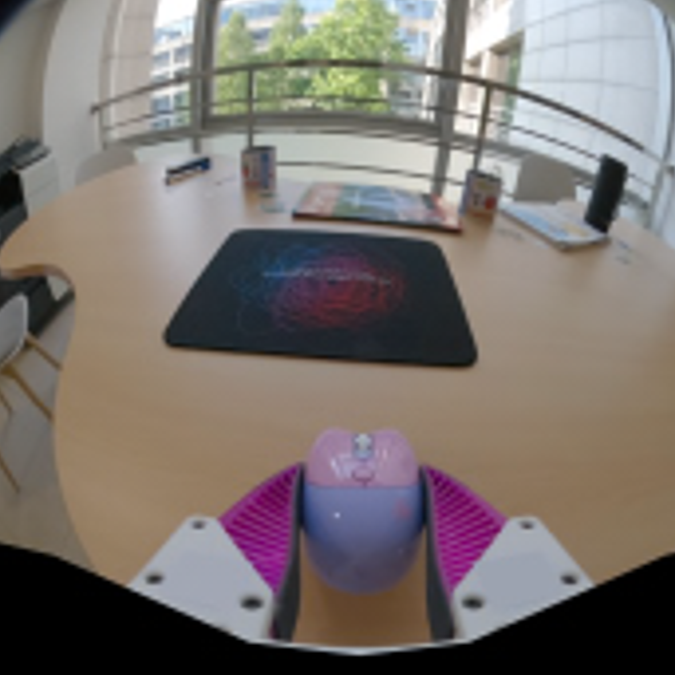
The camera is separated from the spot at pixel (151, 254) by 0.4 meters.
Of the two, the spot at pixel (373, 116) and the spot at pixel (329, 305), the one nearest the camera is the spot at pixel (329, 305).
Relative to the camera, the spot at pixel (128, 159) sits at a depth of 1.3 meters.
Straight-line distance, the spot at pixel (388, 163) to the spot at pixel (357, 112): 0.4 meters.
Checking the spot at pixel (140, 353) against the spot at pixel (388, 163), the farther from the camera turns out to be the spot at pixel (388, 163).
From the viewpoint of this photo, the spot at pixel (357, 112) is 1.6 meters away.
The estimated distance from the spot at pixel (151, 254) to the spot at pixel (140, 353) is 0.2 meters.
